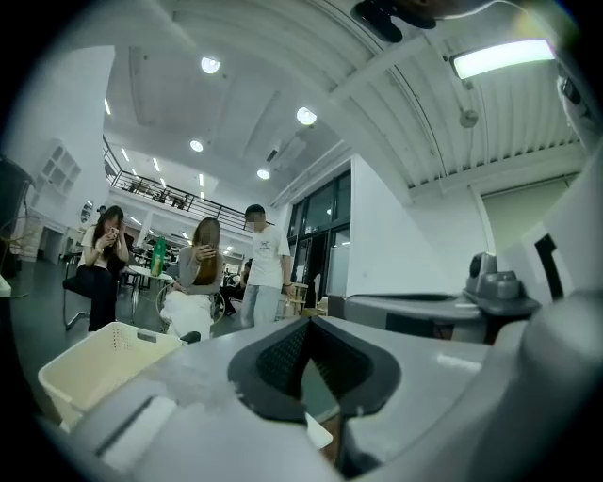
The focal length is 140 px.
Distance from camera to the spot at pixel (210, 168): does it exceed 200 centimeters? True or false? true
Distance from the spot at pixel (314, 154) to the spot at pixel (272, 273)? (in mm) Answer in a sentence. Between the spot at pixel (272, 273) and the spot at pixel (314, 154), the distance is 4414 millimeters.
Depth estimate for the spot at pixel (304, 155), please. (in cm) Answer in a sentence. From where the picture was taken, the spot at pixel (304, 155) is about 432.7 centimeters away.
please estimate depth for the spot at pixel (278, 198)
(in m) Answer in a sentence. The spot at pixel (278, 198) sits 5.818 meters from the camera.
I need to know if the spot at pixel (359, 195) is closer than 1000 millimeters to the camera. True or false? false
